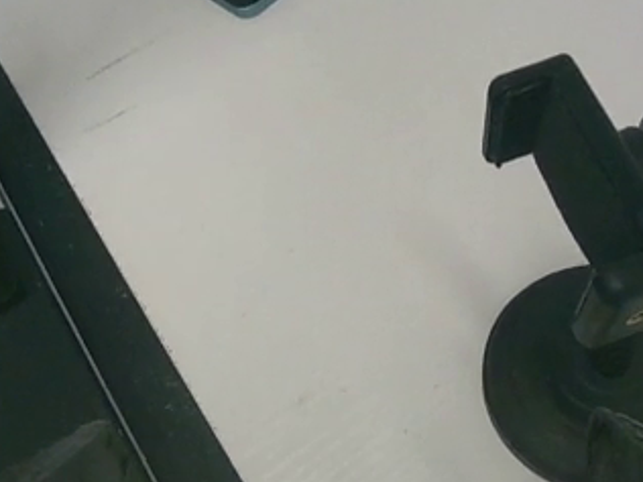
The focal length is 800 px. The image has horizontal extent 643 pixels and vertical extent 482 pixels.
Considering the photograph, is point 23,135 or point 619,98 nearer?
point 619,98

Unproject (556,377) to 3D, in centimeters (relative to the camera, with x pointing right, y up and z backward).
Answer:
(10.6, -6.2, -35.0)

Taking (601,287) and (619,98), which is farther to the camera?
(619,98)

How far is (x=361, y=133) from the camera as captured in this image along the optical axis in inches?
18.08

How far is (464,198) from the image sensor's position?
0.425m

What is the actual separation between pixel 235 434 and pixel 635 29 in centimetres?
32.1

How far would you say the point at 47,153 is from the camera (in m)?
0.497

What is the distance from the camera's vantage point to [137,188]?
467mm

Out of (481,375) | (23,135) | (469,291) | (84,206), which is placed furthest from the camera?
(23,135)

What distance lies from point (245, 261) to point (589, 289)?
258mm

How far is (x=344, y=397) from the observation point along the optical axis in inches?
14.85

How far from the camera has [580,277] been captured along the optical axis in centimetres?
37.7

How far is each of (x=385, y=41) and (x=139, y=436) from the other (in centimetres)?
27.2

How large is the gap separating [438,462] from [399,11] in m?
0.285

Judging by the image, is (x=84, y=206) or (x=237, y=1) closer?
(x=84, y=206)

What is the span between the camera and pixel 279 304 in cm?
41.1

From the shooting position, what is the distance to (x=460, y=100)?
0.459 m

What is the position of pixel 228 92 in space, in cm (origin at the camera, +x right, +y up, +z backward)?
(-5.5, 8.7, -49.3)

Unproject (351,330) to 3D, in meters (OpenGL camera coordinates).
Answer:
(0.015, -0.045, -0.396)

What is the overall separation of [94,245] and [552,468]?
0.276m

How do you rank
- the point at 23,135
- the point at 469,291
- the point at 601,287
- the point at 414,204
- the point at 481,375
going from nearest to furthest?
the point at 601,287 → the point at 481,375 → the point at 469,291 → the point at 414,204 → the point at 23,135

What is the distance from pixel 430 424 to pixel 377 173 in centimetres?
14.7

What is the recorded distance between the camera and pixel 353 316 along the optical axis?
40.0cm
